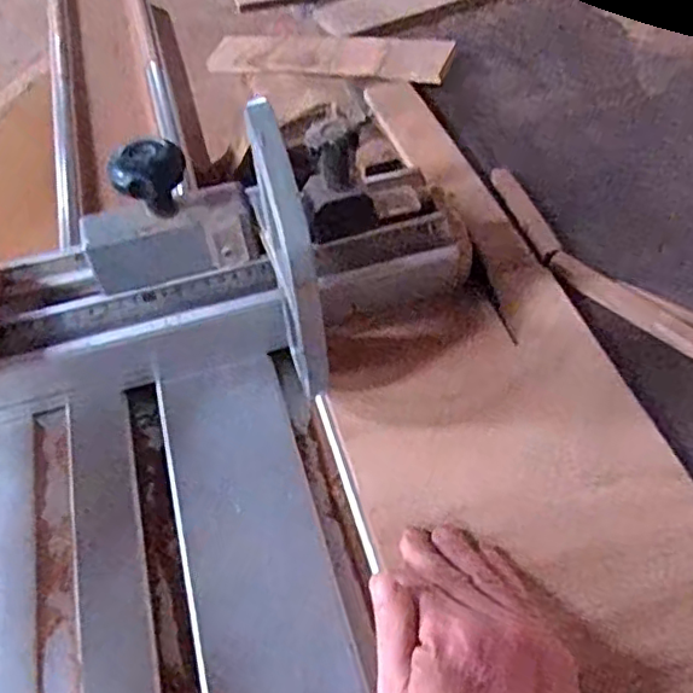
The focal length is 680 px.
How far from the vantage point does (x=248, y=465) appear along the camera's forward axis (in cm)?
46.2

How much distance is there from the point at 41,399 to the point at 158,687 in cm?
21.5

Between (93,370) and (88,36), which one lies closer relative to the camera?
(93,370)

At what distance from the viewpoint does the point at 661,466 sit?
42.2 cm

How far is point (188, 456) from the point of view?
18.44 inches

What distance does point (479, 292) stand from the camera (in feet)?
1.685

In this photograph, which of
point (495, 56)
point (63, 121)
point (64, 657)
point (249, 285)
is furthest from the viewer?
point (63, 121)

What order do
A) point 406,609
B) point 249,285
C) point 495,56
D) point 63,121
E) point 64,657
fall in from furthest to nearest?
point 63,121 > point 495,56 > point 249,285 > point 64,657 > point 406,609

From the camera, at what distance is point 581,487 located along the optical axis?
0.419 m

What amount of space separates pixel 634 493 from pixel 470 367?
13.1 centimetres

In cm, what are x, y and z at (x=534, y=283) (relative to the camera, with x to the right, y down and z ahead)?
(14.3, -4.8, 52.1)

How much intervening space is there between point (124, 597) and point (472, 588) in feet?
0.677

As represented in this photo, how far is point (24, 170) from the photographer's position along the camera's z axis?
1.205 metres

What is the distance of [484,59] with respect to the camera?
74.3 cm

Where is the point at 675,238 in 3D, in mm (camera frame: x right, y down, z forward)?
(273, -90, 568)

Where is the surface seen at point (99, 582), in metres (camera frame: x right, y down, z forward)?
(-0.150, 0.143, 0.415)

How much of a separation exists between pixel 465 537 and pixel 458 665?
10.4cm

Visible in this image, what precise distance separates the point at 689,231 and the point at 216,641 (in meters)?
0.483

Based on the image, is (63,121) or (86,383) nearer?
(86,383)

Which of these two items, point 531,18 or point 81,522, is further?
point 531,18

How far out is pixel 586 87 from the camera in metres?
0.710

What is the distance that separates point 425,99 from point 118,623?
54.2 centimetres

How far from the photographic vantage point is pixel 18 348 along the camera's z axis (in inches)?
17.93
